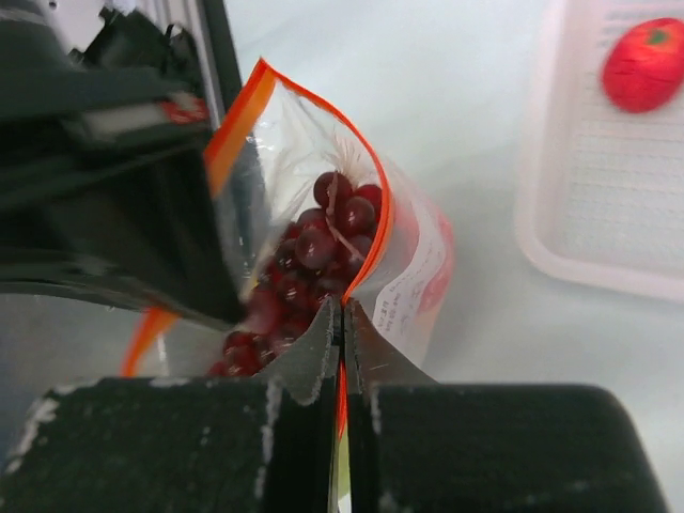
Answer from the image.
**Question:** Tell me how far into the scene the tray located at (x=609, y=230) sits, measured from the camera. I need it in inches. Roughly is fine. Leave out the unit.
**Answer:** 14

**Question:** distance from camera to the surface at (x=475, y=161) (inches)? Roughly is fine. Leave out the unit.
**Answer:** 16

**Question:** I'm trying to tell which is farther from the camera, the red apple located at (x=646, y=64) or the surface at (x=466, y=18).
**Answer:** surface at (x=466, y=18)

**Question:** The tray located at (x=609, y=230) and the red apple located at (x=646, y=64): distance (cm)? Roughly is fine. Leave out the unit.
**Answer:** 13

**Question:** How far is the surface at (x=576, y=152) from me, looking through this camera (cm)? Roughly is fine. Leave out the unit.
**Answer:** 38

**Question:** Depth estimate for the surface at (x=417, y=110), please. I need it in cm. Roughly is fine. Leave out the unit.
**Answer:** 44

